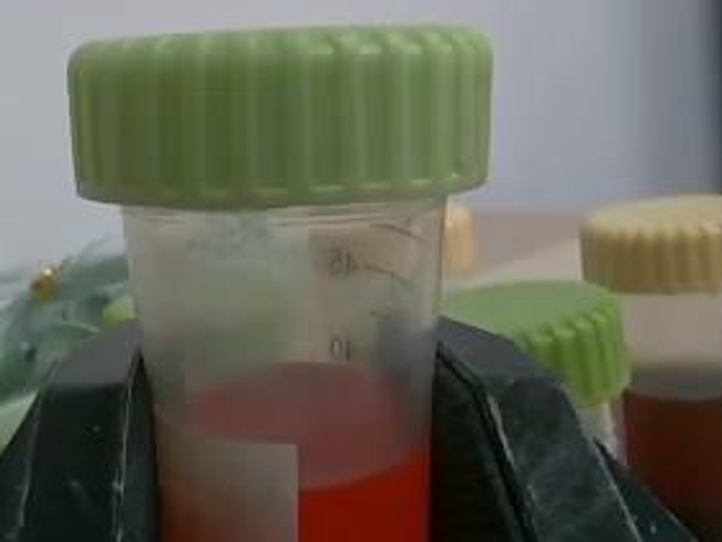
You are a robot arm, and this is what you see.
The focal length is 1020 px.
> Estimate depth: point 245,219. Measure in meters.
0.069 meters
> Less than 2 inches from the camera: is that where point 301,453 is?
no
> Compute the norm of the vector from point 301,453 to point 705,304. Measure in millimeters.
141 millimeters
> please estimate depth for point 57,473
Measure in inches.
2.7 inches
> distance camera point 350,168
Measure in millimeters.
68 millimeters
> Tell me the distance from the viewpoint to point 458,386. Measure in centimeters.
7.9 centimeters
